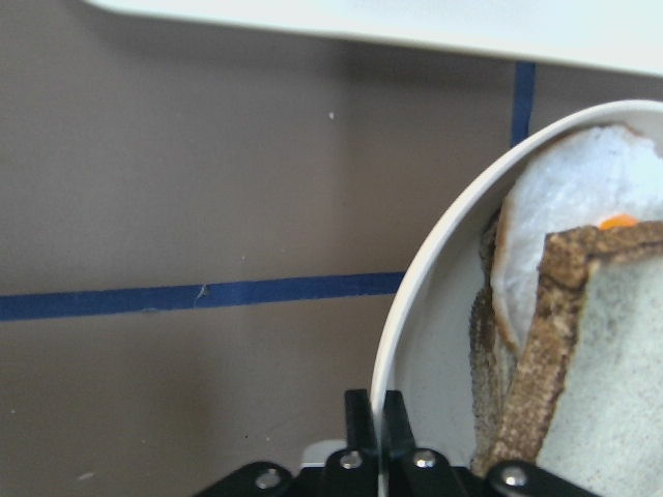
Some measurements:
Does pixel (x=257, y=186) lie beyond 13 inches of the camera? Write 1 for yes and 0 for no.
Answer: 0
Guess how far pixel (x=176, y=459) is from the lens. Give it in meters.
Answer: 0.206 meters.
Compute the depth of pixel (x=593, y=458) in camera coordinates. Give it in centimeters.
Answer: 18.1 centimeters.
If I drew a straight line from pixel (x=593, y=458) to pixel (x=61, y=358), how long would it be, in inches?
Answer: 8.2 inches.
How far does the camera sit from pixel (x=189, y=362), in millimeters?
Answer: 199 millimeters.
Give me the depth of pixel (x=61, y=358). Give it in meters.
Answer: 0.187 meters.
